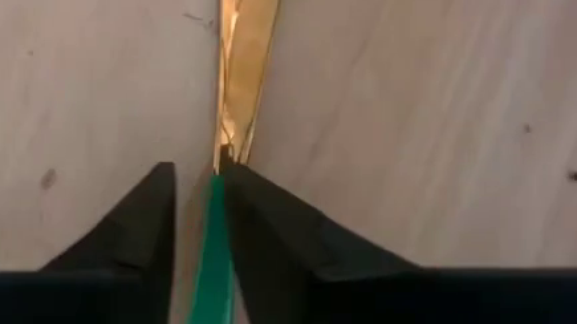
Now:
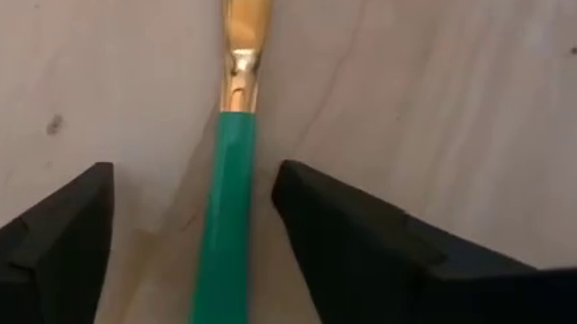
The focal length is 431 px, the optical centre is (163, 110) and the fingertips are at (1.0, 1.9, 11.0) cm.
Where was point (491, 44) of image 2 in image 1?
[458, 121]
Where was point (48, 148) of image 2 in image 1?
[42, 202]
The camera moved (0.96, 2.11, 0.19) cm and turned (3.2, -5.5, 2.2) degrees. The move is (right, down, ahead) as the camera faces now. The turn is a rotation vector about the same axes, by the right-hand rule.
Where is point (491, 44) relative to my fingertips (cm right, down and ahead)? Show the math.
In image 1: (458, 121)
Lens distortion: small
Corrected for the turn = (458, 121) rotated by (-3.2, 5.5, -2.2) degrees = (525, 134)
Parallax in y = 134 - 44 = 90 px
Pixels from centre = 134 - 110 = 24 px
Depth = (focal length · move down - pixels from centre · move ahead) / parallax = (431 · 2.11 - 24 · 0.19) / 90 = (909.41 - 4.56) / 90 = 904.85 / 90 = 10.1 cm
Right of the camera = (x - centre x) · depth / focal length = (491 - 163) · 10.1 / 431 = 7.7 cm
Down from the camera = (y - centre y) · depth / focal length = (44 - 110) · 10.1 / 431 = -1.5 cm
From the fingertips = (right, down, depth) - fingertips = (7.7, -1.5, 10.1) - (1.0, 1.9, 11.0) = (6.7, -3.4, -0.9) cm
Between the fingers? no
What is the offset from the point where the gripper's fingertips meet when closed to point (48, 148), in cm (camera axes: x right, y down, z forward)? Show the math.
In image 1: (42, 202)
Lens distortion: small
Corrected for the turn = (42, 202) rotated by (-3.2, 5.5, -2.2) degrees = (88, 229)
Parallax in y = 229 - 148 = 81 px
Pixels from centre = 229 - 110 = 119 px
Depth = (focal length · move down - pixels from centre · move ahead) / parallax = (431 · 2.11 - 119 · 0.19) / 81 = (909.41 - 22.61) / 81 = 886.8 / 81 = 10.9 cm
Right of the camera = (x - centre x) · depth / focal length = (48 - 163) · 10.9 / 431 = -2.9 cm
Down from the camera = (y - centre y) · depth / focal length = (148 - 110) · 10.9 / 431 = 1.0 cm
From the fingertips = (right, down, depth) - fingertips = (-2.9, 1.0, 10.9) - (1.0, 1.9, 11.0) = (-3.9, -0.9, -0.1) cm
Between the fingers? maybe
